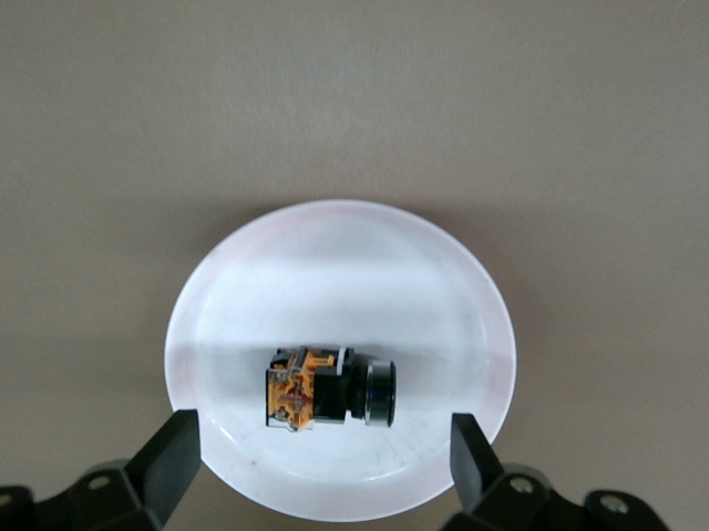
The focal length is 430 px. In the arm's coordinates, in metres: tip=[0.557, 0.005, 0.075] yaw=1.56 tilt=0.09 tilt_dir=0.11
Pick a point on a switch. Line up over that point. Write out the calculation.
Switch: pixel (327, 388)
Where the gripper would land: (333, 361)
Offset right in the image ≈ -0.003 m
Offset up in the image ≈ -0.011 m
Image right, in the arm's axes = (cos(yaw), sin(yaw)) = (cos(1.56), sin(1.56)) = (0.011, 1.000)
Image up, in the arm's axes = (-sin(yaw), cos(yaw)) = (-1.000, 0.011)
Move = offset right · image right + offset up · image up = -0.003 · (0.011, 1.000) + (-0.011) · (-1.000, 0.011) = (0.011, -0.003) m
New position = tip + move = (0.557, 0.005) + (0.011, -0.003) = (0.568, 0.002) m
Length of the move = √(0.011² + (-0.003)²) = 0.011 m
Lined up before moving (within 0.02 m)? 0.011 < 0.02, so yes
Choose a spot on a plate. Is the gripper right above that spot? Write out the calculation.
Plate: pixel (332, 266)
Where the gripper would land: (333, 361)
Offset right in the image ≈ 0.001 m
Offset up in the image ≈ 0.046 m
Image right, in the arm's axes = (cos(yaw), sin(yaw)) = (cos(1.56), sin(1.56)) = (0.011, 1.000)
Image up, in the arm's axes = (-sin(yaw), cos(yaw)) = (-1.000, 0.011)
Move = offset right · image right + offset up · image up = 0.001 · (0.011, 1.000) + 0.046 · (-1.000, 0.011) = (-0.046, 0.002) m
New position = tip + move = (0.557, 0.005) + (-0.046, 0.002) = (0.511, 0.007) m
Length of the move = √((-0.046)² + 0.002²) = 0.046 m
Lined up (within 0.02 m)? 0.046 ≥ 0.02, so no
